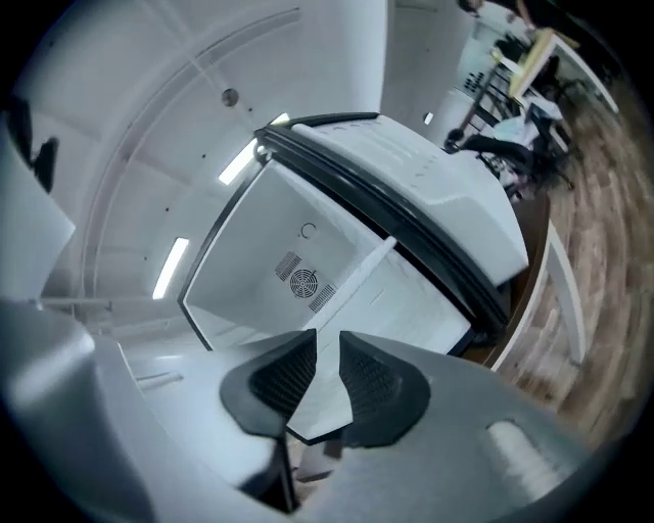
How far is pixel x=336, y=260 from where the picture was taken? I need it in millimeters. 405 mm
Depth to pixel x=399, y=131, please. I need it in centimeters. 30.7 cm
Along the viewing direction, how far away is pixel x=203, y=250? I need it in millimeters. 254 mm
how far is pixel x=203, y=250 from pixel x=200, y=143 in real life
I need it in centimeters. 250.3 cm
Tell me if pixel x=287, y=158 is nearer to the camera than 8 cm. no
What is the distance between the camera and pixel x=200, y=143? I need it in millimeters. 1484 mm
